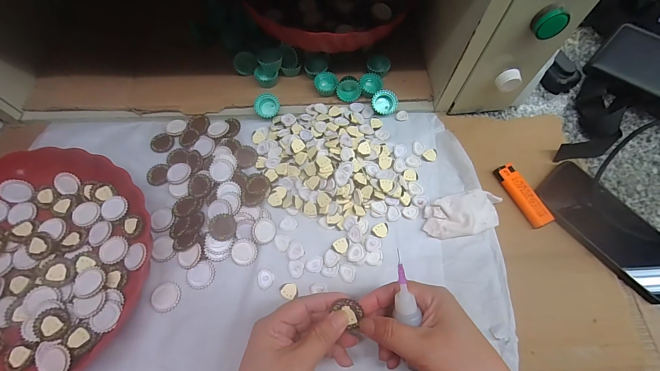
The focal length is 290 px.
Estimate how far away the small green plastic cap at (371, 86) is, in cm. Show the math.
Endpoints: (370, 72), (370, 97)
True span ≈ 3.5 cm
Span in the image = 97 − 72 = 25 px
Distance = focal length × true span ÷ span in the image = 290 × 3.5 ÷ 25 = 40.6 cm
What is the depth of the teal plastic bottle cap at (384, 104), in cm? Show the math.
Endpoints: (370, 102), (398, 102)
True span ≈ 3.7 cm
Span in the image = 398 − 370 = 28 px
Distance = focal length × true span ÷ span in the image = 290 × 3.7 ÷ 28 = 38.3 cm
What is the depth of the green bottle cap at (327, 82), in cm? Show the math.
Endpoints: (326, 71), (326, 97)
True span ≈ 3.6 cm
Span in the image = 97 − 71 = 26 px
Distance = focal length × true span ÷ span in the image = 290 × 3.6 ÷ 26 = 40.2 cm
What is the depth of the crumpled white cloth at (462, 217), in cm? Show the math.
Endpoints: (423, 213), (502, 200)
True span ≈ 8.9 cm
Span in the image = √((502 − 423)² + (213 − 200)²) = 80 px
Distance = focal length × true span ÷ span in the image = 290 × 8.9 ÷ 80 = 32.3 cm
